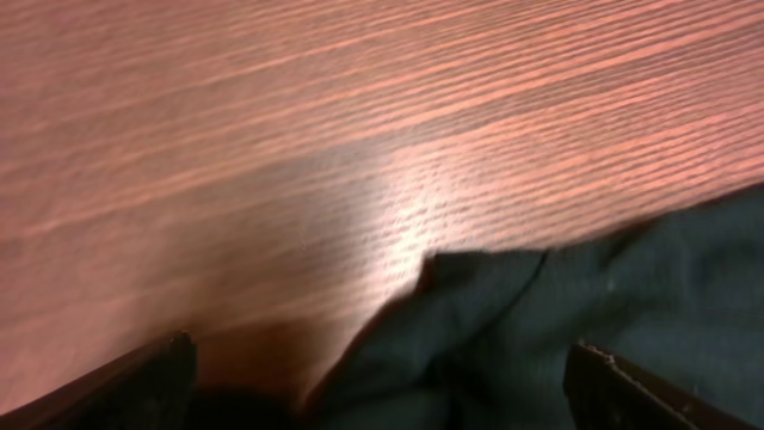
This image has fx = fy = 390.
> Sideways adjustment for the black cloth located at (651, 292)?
4.8 inches right.
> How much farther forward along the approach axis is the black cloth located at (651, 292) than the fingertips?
Around 2.8 inches.
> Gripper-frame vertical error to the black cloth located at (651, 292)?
1.4 inches down.
